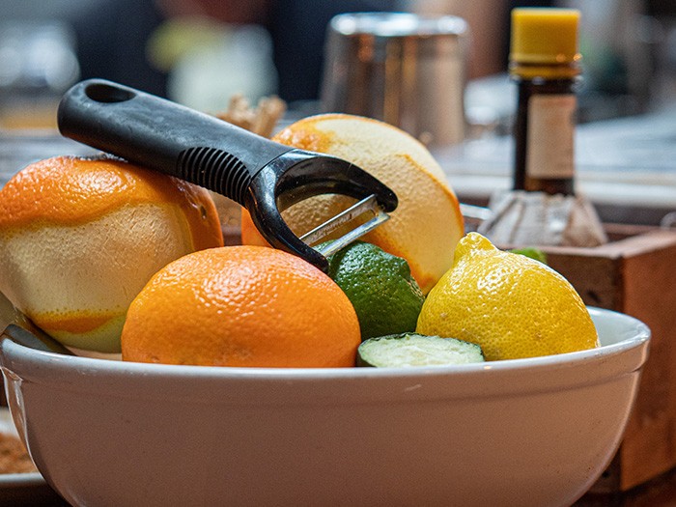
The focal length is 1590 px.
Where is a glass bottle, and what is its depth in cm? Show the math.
Location: (546, 97)
Edges: (544, 191), (546, 8)
Size in the image = sqrt((546 - 544)^2 + (191 - 8)^2) = 183 px
Actual size: about 9.1 cm
Distance from the camera = focal length * actual size / size in the image = 1590 * 9.1 / 183 = 79.1 cm
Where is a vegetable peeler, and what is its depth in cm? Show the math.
Location: (225, 160)
Edges: (63, 97), (381, 221)
Size in the image = sqrt((381 - 63)^2 + (221 - 97)^2) = 341 px
Actual size: about 12.7 cm
Distance from the camera = focal length * actual size / size in the image = 1590 * 12.7 / 341 = 59.2 cm
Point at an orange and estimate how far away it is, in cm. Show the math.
Location: (241, 313)
Edges: (127, 313), (355, 315)
Size in the image = sqrt((355 - 127)^2 + (315 - 313)^2) = 228 px
Actual size: about 7.6 cm
Distance from the camera = focal length * actual size / size in the image = 1590 * 7.6 / 228 = 53.0 cm
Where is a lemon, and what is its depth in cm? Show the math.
Location: (505, 304)
Edges: (436, 285), (594, 329)
Size in the image = sqrt((594 - 436)^2 + (329 - 285)^2) = 164 px
Actual size: about 5.8 cm
Distance from the camera = focal length * actual size / size in the image = 1590 * 5.8 / 164 = 56.2 cm
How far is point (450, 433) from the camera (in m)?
0.513
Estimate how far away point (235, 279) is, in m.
0.529
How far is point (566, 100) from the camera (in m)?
0.788
